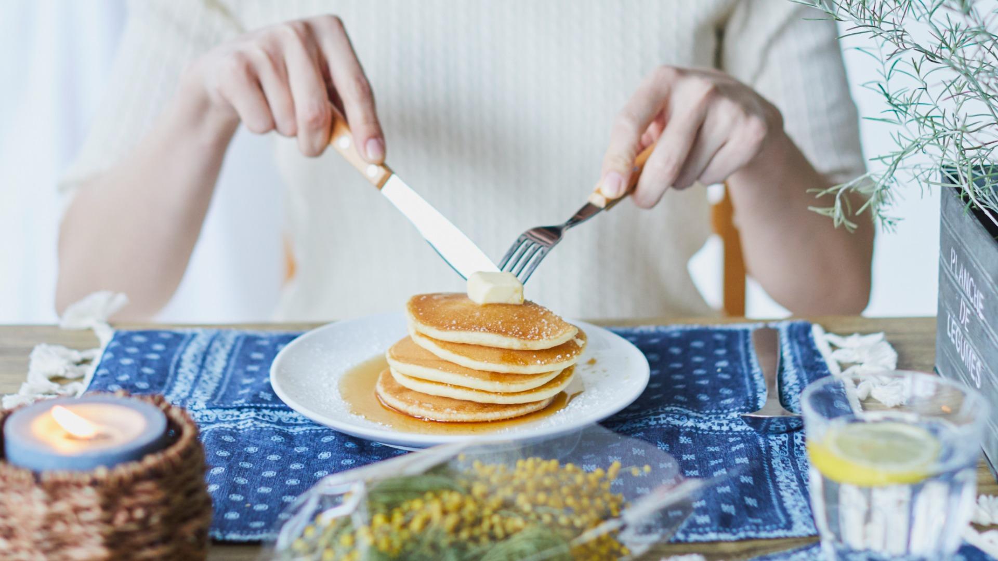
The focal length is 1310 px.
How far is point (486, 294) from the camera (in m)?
0.776
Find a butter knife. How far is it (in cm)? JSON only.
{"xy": [413, 208], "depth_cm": 89.2}
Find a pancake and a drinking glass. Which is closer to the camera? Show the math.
Pancake: at (487, 396), depth ≈ 74.6 cm
Drinking glass: at (892, 464), depth ≈ 57.3 cm
Compare the depths: 57.3 < 74.6
Closer to the camera: drinking glass
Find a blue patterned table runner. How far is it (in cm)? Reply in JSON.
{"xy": [312, 451], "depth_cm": 74.5}
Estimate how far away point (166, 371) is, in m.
0.859
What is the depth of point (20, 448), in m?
0.568
